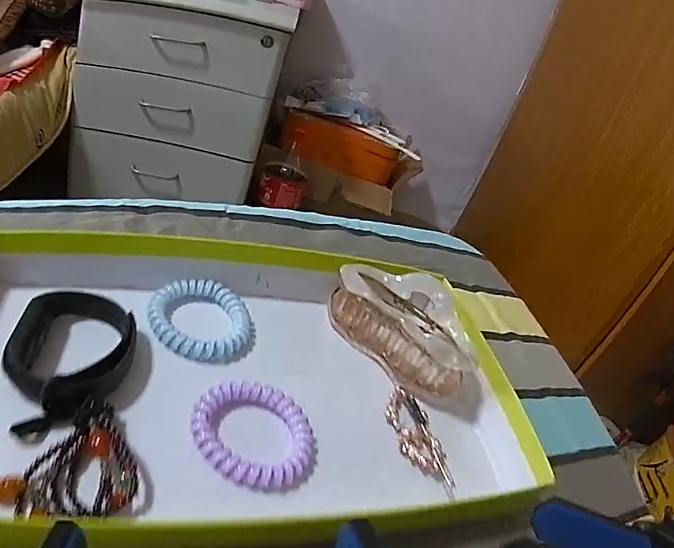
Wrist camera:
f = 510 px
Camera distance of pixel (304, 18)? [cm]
123.2 cm
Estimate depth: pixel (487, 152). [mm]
1443 mm
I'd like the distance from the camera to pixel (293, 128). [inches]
45.1 in
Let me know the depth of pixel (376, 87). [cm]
134.4 cm
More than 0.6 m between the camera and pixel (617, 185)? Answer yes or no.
Yes
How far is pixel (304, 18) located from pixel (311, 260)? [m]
1.164 m
